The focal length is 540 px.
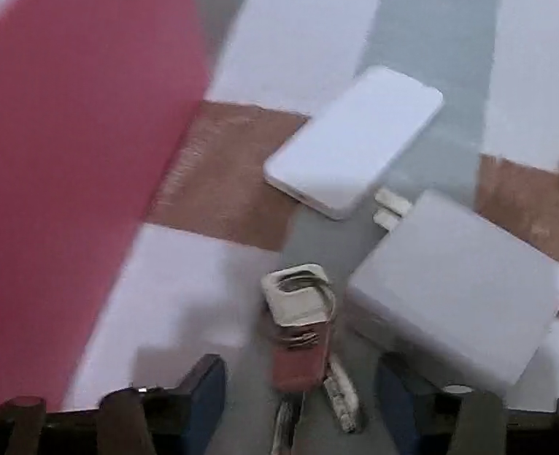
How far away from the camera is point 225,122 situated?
22.8 cm

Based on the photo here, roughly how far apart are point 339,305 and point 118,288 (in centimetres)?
7.6

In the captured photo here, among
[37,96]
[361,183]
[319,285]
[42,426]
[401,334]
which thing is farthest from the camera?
[361,183]

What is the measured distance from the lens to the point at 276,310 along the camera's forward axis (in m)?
0.167

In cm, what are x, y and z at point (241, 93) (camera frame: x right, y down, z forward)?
(-1.7, -6.0, 23.9)

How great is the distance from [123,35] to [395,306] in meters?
0.116

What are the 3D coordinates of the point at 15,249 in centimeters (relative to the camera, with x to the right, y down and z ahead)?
(-6.7, 0.5, 12.6)

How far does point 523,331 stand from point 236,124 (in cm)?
14.3

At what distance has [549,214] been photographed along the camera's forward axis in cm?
19.0

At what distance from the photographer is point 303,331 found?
0.163 metres

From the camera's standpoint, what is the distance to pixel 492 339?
0.451 feet

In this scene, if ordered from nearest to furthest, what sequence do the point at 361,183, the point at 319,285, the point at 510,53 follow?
the point at 319,285, the point at 361,183, the point at 510,53

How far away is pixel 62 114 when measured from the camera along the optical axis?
0.137m

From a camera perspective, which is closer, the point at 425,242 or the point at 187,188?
the point at 425,242

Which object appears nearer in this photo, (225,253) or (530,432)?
(530,432)

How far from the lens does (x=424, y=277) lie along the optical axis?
15.0 cm

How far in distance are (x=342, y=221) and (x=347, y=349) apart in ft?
0.163

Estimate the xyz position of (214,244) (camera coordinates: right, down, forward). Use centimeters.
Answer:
(-2.3, 0.6, 19.3)

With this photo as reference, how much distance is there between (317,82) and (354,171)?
0.059m

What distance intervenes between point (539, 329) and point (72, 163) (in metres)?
0.139

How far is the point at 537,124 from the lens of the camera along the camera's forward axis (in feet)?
0.716

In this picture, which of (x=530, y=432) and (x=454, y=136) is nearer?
(x=530, y=432)

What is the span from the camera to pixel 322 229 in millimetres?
193
